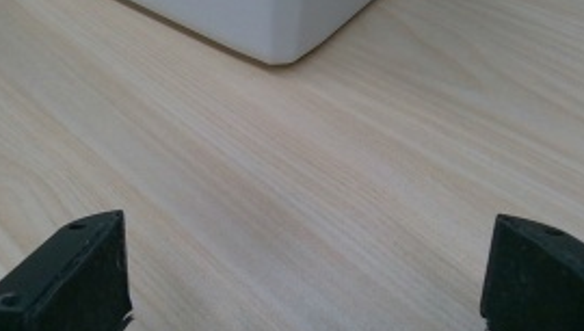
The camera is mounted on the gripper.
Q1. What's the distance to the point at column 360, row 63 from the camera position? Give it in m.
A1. 0.205

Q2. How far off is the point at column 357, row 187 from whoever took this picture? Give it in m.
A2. 0.161

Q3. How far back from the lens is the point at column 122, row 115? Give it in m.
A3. 0.174

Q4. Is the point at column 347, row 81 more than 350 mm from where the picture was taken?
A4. Nope.

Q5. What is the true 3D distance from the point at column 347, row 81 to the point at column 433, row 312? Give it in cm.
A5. 10.1

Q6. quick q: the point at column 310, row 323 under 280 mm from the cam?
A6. Yep.

